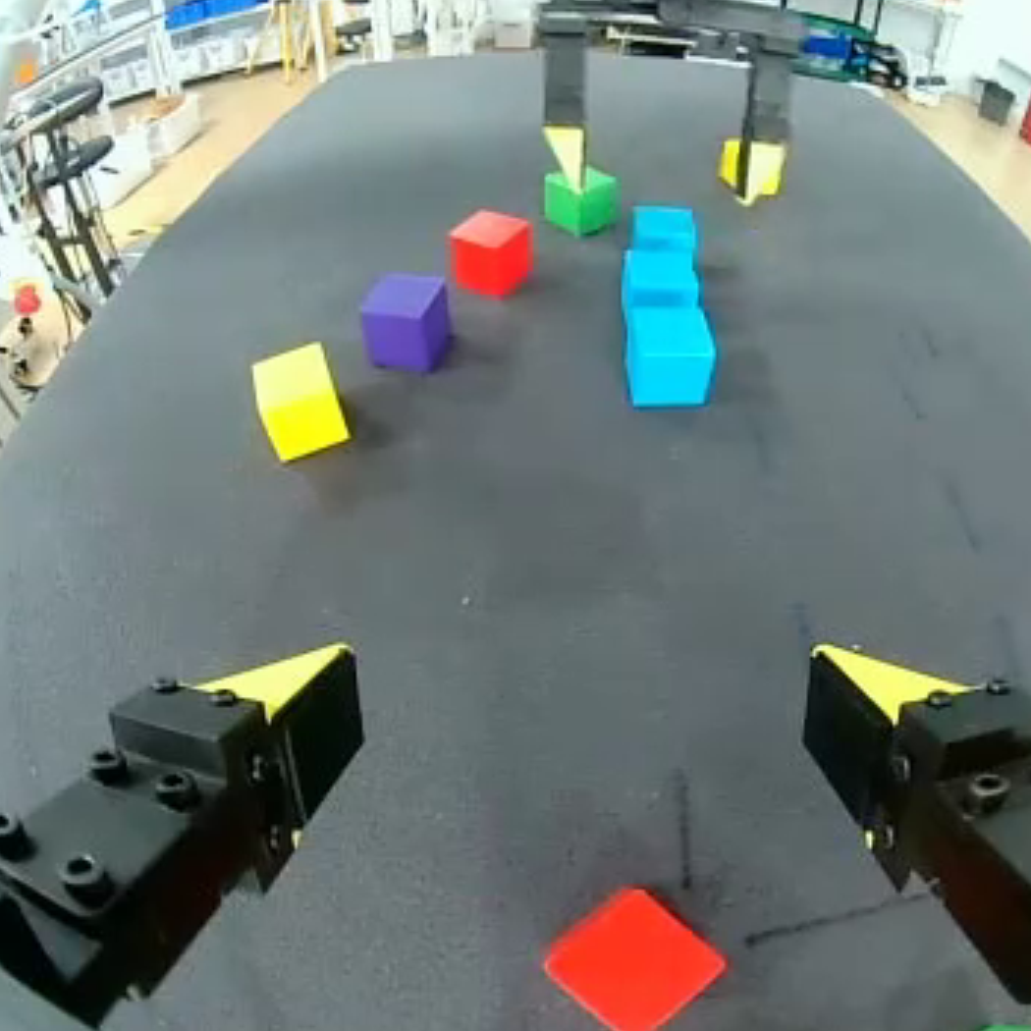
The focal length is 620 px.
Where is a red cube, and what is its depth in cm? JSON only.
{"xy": [490, 245], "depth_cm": 28.2}
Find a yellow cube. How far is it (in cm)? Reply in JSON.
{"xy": [296, 387], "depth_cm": 21.2}
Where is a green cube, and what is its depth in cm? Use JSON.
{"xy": [581, 210], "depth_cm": 33.6}
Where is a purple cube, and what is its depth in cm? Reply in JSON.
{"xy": [405, 310], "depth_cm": 24.4}
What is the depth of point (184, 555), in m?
0.19
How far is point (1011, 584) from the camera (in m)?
0.20
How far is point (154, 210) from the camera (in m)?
2.00
